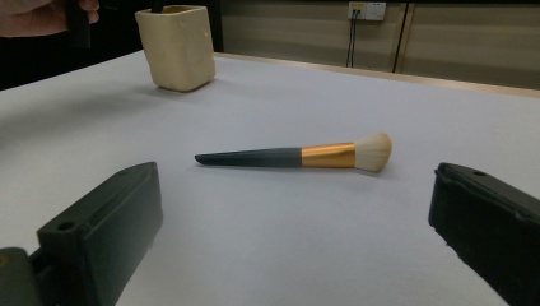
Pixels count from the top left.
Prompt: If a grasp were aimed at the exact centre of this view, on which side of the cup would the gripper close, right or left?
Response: right

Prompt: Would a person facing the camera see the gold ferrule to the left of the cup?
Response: yes

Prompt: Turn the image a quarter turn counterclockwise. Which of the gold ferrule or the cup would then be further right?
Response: the gold ferrule

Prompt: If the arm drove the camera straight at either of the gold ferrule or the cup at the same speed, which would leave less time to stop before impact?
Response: the gold ferrule

